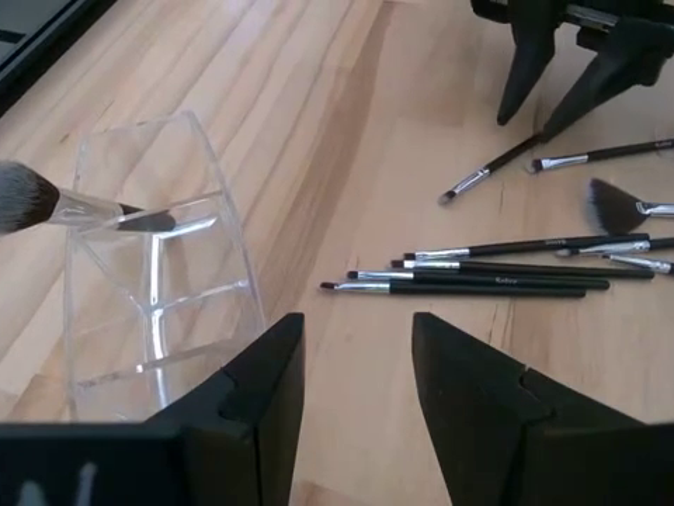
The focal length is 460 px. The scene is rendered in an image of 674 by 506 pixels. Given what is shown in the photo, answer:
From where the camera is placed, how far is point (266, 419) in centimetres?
6.4

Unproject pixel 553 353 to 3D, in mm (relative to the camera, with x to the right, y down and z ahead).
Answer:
(109, 51, 232)

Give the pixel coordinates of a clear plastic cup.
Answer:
[155, 316]

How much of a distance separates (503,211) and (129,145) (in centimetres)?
25.7

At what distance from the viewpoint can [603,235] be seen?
26.8 centimetres

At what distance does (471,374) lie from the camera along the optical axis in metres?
0.074

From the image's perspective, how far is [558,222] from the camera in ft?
0.909

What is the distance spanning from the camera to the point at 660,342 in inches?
9.25

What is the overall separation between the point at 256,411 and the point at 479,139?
0.294 meters

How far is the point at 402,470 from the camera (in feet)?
0.669

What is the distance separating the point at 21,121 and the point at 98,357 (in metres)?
0.221

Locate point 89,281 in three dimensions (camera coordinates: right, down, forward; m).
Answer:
(-0.145, 0.017, 0.260)

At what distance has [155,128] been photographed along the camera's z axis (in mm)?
329

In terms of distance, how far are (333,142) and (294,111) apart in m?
0.044

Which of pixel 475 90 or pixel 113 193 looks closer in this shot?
pixel 113 193

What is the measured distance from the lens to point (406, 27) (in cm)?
39.1

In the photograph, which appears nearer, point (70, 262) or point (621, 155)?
point (70, 262)

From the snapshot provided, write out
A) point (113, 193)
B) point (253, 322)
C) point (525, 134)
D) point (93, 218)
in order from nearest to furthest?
point (93, 218), point (253, 322), point (113, 193), point (525, 134)
